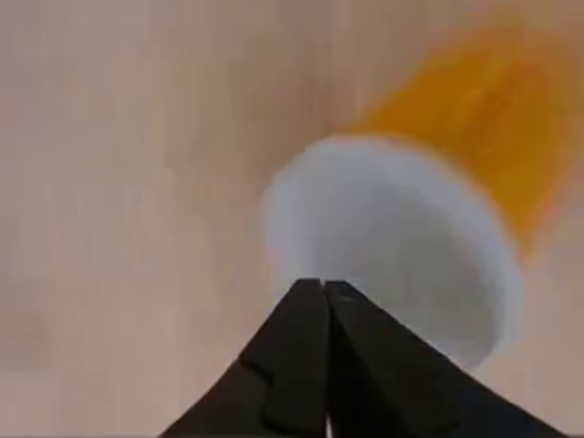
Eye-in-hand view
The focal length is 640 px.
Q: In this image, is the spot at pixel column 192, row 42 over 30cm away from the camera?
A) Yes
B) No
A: B)
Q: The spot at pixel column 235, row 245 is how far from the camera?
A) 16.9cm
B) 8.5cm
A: A)
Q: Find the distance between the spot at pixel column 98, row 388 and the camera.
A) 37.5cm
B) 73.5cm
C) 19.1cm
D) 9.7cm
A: C)
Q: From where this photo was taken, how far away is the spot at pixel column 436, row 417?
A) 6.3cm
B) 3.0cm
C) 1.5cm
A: A)
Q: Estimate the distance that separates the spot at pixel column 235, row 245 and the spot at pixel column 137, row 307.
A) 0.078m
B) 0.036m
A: B)
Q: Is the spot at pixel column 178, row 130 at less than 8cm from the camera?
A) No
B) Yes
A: A)
